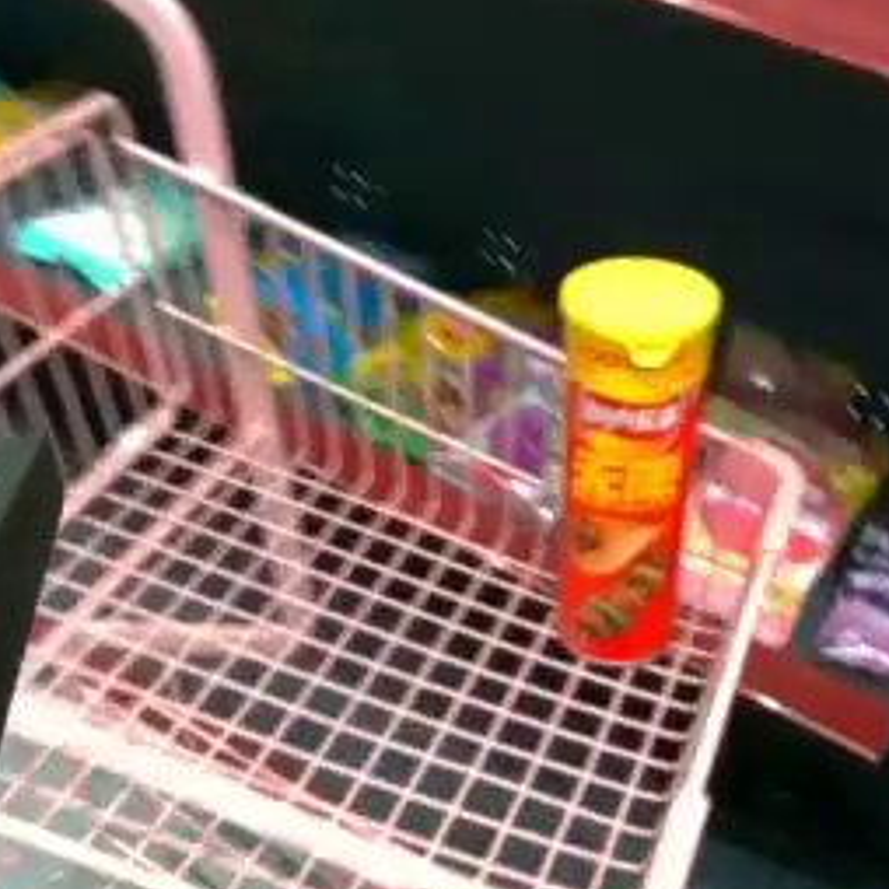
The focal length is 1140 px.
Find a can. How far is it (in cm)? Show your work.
Position in the image: (638, 453)
Endpoints: (565, 460), (698, 460)
Span in pixels = 698 − 565 = 133 px
Actual span ≈ 6.2 cm
Distance = focal length × actual span / span in pixels = 1140 × 6.2 / 133 = 53.1 cm
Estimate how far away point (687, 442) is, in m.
0.530
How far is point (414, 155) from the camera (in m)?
1.045
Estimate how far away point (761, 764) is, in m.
1.133
